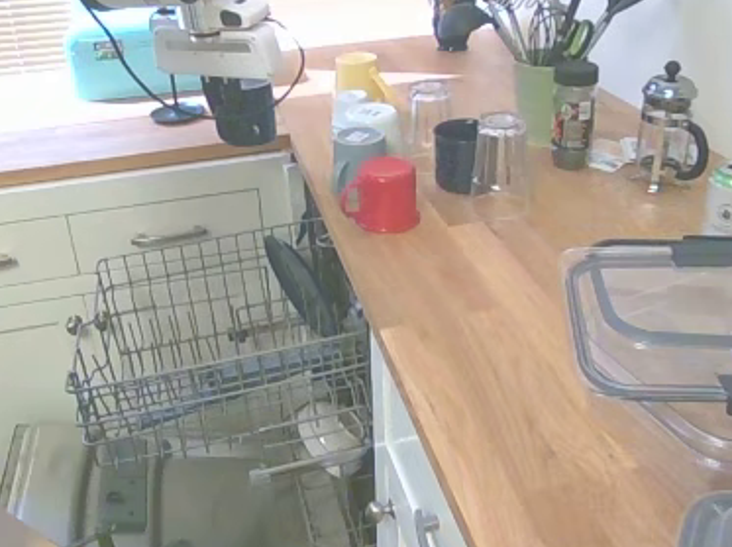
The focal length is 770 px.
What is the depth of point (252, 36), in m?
1.04
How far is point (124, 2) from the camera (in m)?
0.97
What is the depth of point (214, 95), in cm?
113.9
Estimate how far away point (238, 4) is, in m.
1.05
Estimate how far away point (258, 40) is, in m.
1.04
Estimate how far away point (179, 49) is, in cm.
111.9
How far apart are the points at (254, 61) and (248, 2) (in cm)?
8.1
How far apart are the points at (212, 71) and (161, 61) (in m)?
0.09
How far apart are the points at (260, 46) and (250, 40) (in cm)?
1.6
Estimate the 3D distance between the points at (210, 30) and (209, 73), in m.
0.07
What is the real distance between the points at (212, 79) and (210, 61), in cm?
3.3
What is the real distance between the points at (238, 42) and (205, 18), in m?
0.06
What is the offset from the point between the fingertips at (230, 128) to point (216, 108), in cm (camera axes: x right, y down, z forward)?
-1.7, -2.8, -2.2
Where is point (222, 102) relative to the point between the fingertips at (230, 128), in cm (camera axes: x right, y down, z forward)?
-0.7, -3.6, -3.3
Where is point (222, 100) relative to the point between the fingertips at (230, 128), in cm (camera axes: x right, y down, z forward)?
-0.7, -3.9, -3.4
